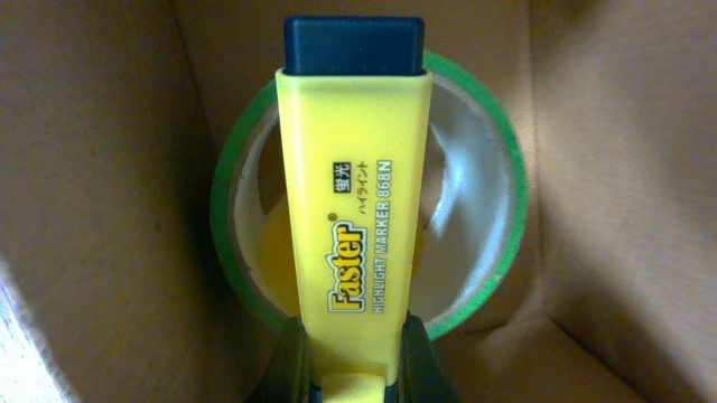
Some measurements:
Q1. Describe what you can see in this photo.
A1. A yellow Faster highlighter with a dark end is held by the gripper at the bottom of the view. Behind it, a ring-shaped roll with a green edge, which looks like tape, lies inside a brown cardboard box.

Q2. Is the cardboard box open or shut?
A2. It is open.

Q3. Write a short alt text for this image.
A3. A gripper holds a yellow highlighter over a green-edged roll in a cardboard box.

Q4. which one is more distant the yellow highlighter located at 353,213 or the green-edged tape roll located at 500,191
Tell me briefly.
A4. Probably the green-edged tape roll.

